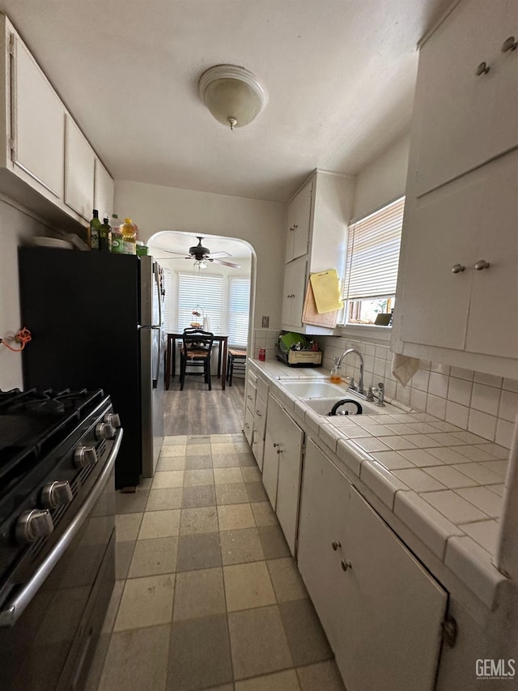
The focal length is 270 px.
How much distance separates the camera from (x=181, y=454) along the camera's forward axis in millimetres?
2412

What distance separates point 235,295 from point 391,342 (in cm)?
453

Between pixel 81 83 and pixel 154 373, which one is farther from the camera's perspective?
pixel 154 373

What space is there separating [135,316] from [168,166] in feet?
4.05

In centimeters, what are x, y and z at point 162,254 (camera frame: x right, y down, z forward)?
(-171, -160, 479)

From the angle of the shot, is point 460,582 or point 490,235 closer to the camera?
point 460,582

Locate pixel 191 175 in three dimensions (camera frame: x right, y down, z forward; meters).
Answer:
(-0.55, -1.37, 2.19)

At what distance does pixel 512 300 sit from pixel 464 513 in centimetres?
56

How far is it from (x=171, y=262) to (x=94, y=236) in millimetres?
3496

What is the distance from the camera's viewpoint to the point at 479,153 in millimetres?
819

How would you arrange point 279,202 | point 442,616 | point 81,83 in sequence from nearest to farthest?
1. point 442,616
2. point 81,83
3. point 279,202

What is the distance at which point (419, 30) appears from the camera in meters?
1.02

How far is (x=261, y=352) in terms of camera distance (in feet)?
8.61

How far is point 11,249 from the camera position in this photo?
4.75 ft

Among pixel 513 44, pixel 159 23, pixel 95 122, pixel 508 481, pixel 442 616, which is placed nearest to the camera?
pixel 508 481

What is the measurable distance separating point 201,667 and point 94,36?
247 centimetres

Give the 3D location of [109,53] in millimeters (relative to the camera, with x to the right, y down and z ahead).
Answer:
(-652, -1275, 1184)

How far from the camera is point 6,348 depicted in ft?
4.69

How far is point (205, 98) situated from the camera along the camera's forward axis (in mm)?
1355

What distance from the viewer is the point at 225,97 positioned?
4.34 feet

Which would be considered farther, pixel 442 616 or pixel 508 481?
pixel 442 616

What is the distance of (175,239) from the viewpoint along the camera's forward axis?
4.03 metres

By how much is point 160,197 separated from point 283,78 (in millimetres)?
1524
